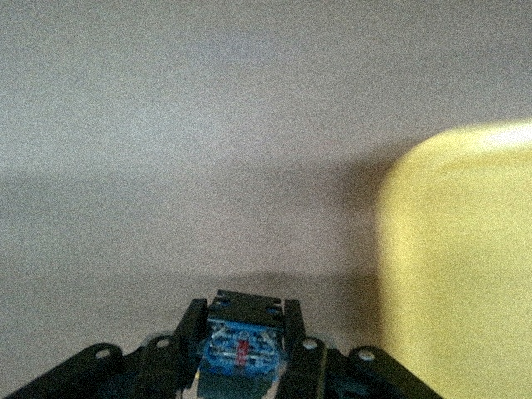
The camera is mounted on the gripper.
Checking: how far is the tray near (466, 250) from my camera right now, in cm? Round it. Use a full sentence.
The range from the camera to the tray near (466, 250) is 19 cm.

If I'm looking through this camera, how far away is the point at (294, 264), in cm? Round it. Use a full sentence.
In this image, the depth of the point at (294, 264) is roughly 20 cm.

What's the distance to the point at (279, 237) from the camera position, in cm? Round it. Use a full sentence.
From the lens, the point at (279, 237) is about 20 cm away.

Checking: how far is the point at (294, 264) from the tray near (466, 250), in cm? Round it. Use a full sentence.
The Euclidean distance from the point at (294, 264) to the tray near (466, 250) measures 10 cm.

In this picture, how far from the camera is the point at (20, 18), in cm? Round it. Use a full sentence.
The point at (20, 18) is at a depth of 19 cm.

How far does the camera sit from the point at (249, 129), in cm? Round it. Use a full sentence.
The point at (249, 129) sits 19 cm from the camera.

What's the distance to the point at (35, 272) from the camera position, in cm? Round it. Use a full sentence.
Looking through the camera, the point at (35, 272) is about 21 cm away.

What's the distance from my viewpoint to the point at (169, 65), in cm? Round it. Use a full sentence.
The range from the camera to the point at (169, 65) is 19 cm.

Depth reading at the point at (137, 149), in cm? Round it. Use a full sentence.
The point at (137, 149) sits 20 cm from the camera.

